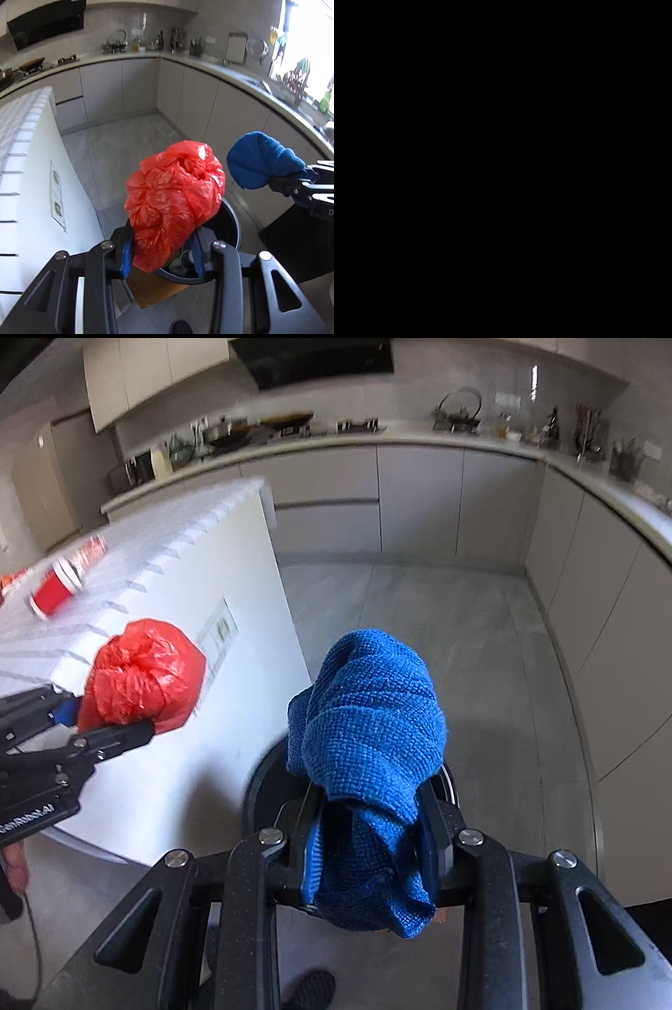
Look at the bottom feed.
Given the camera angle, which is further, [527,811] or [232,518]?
[527,811]

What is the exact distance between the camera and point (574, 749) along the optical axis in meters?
0.931

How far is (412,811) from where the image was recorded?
8.5 cm

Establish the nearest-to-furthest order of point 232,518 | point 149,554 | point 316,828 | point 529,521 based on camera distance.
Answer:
point 316,828
point 149,554
point 232,518
point 529,521

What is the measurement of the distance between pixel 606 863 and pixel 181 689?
1.139 metres

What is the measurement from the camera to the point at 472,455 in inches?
46.86

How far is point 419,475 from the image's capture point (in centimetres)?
135.7

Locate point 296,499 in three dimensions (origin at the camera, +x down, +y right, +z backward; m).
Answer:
(-0.989, -0.243, -1.605)

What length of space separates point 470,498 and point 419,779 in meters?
1.737

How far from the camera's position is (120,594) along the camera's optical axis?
31.6 centimetres

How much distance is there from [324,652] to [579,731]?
3.707ft

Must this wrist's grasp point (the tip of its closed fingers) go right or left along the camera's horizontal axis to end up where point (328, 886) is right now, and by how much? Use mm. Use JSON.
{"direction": "left", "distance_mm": 18}

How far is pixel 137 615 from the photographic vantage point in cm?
32.0

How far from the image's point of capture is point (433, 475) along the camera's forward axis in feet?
4.371

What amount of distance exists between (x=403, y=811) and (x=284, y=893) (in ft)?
0.137

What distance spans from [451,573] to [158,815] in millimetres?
1816

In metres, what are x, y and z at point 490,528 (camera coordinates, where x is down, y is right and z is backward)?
(-0.819, 0.828, -1.474)

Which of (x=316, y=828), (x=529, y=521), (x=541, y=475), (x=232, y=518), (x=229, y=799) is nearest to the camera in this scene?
(x=316, y=828)

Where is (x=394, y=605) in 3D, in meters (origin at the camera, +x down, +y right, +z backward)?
(-0.353, 0.293, -1.573)

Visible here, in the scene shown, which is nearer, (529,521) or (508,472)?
(508,472)

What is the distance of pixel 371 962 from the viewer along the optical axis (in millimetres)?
622

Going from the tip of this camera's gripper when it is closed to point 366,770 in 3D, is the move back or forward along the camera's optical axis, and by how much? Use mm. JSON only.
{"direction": "back", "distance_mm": 38}

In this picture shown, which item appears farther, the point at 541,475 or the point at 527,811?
the point at 541,475

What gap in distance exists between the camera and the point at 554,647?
1.235 meters

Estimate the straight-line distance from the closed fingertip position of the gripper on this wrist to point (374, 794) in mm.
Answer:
44

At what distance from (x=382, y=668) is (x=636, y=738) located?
3.133 feet

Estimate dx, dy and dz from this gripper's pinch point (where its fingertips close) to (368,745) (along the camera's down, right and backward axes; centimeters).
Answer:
(-2.3, -0.4, 3.3)
